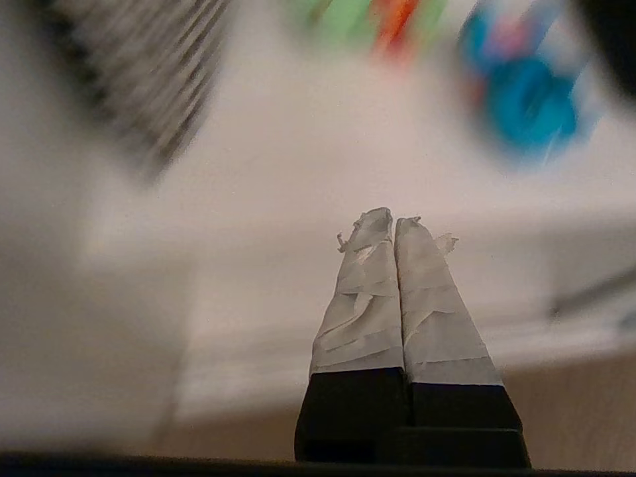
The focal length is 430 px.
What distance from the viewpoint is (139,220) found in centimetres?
37.5

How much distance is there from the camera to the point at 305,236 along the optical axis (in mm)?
382

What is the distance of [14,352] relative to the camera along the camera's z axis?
0.318 meters

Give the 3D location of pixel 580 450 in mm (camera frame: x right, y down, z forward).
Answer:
(535, 431, 824)

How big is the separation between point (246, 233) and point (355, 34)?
0.804ft

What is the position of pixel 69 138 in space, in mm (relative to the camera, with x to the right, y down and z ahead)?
(-196, -80, 356)

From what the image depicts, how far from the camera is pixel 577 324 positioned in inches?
31.62

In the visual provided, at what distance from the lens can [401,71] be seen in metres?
0.475

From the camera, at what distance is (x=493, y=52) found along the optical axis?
1.325 ft

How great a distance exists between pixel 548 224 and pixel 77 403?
1.678 ft

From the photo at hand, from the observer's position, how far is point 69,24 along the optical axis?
0.297 metres

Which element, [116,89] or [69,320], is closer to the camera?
[116,89]

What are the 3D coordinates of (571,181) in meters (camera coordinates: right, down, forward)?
(0.269, -0.060, 0.437)

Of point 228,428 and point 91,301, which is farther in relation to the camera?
point 228,428

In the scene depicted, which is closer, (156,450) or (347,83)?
(347,83)

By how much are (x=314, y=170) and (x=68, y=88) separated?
8.25 inches

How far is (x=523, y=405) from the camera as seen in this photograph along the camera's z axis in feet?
2.799

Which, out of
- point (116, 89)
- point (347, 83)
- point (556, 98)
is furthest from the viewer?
point (347, 83)

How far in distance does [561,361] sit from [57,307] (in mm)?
943

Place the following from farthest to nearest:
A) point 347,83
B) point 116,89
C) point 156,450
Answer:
point 156,450 > point 347,83 > point 116,89

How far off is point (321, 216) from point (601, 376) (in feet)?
2.817

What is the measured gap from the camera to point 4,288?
11.72 inches

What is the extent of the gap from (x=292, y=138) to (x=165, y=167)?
0.392 ft
